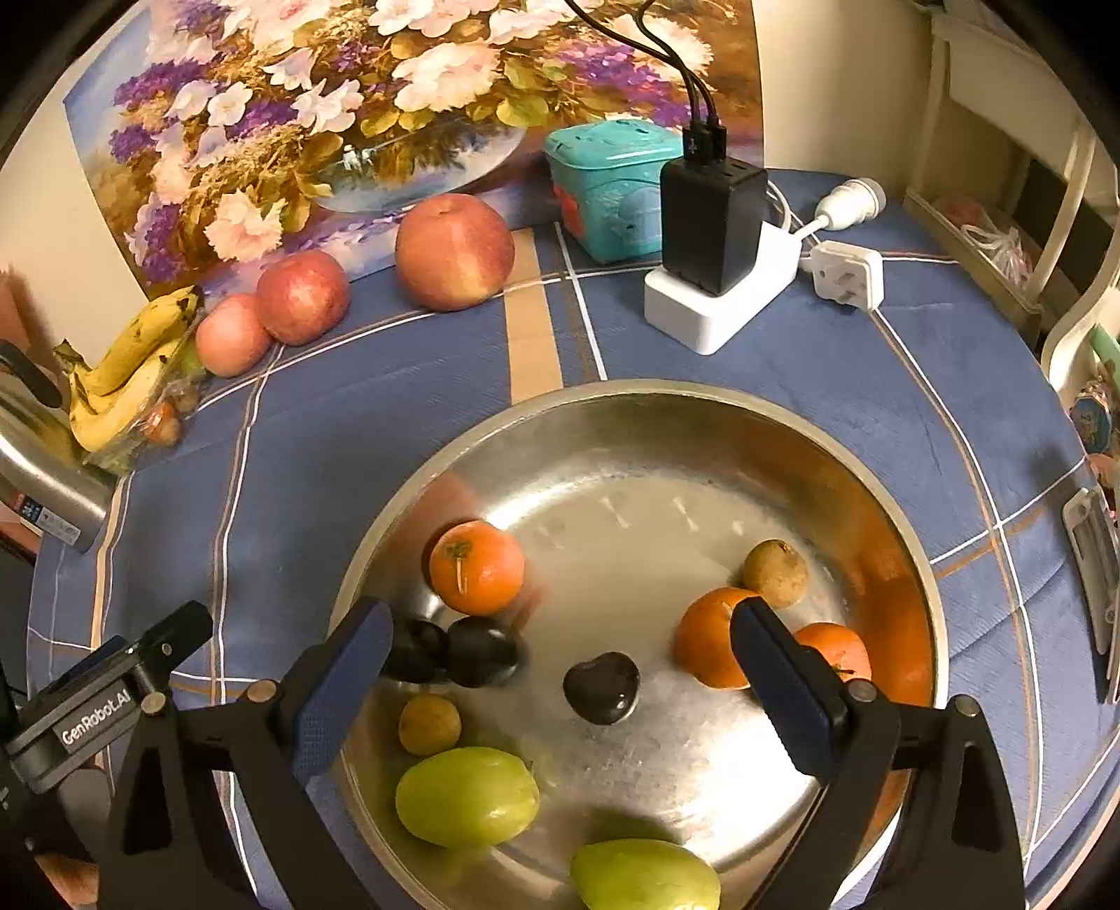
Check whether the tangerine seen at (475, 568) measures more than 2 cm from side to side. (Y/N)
Y

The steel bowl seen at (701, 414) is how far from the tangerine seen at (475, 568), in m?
Somewhere around 0.105 m.

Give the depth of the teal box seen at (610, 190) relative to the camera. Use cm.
20.6 cm or so.

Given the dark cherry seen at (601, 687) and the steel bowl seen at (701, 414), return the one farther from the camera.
That's the steel bowl.

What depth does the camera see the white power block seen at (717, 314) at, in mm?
I'd say 192 mm.

